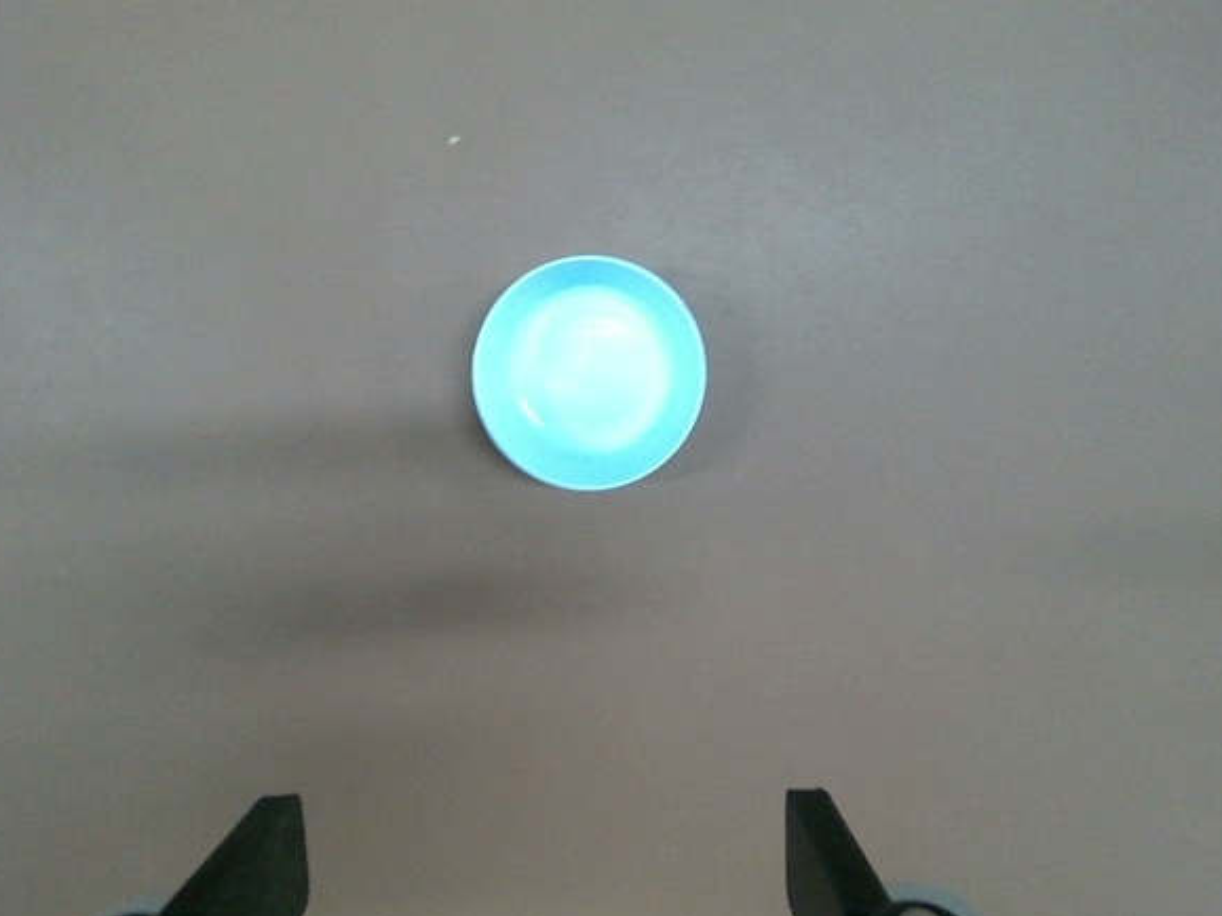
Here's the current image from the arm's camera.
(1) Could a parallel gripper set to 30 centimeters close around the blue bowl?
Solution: Yes.
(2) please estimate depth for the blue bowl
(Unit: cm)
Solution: I'd say 45.1 centimeters.
